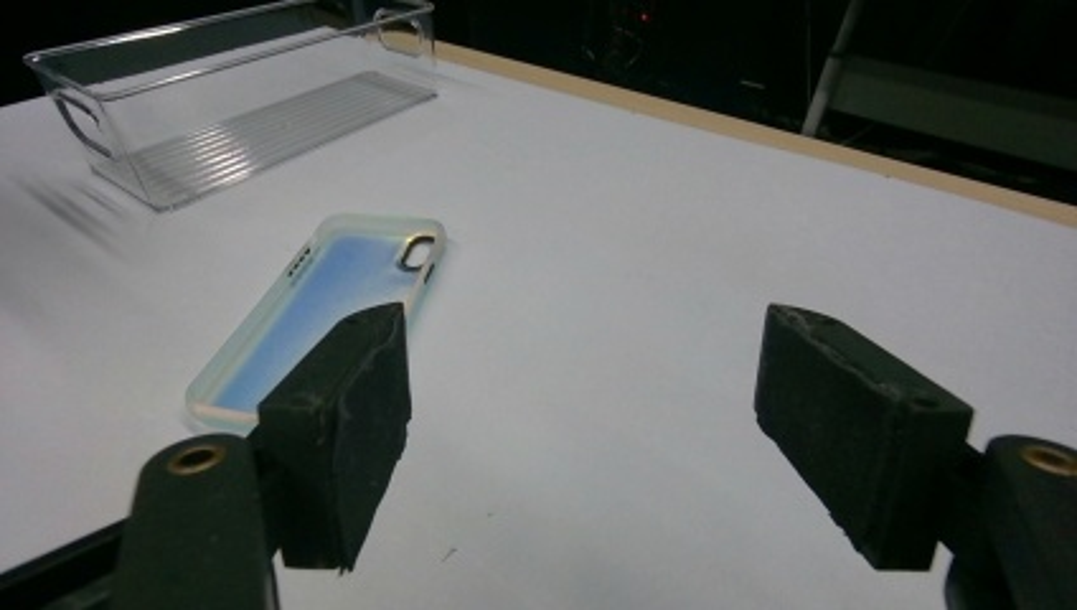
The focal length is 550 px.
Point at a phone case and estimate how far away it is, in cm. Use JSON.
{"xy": [361, 268], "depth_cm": 30.1}
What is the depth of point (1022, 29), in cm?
137.4
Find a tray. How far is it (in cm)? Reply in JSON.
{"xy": [196, 100], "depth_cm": 32.9}
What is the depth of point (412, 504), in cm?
19.9
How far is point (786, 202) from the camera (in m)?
0.364
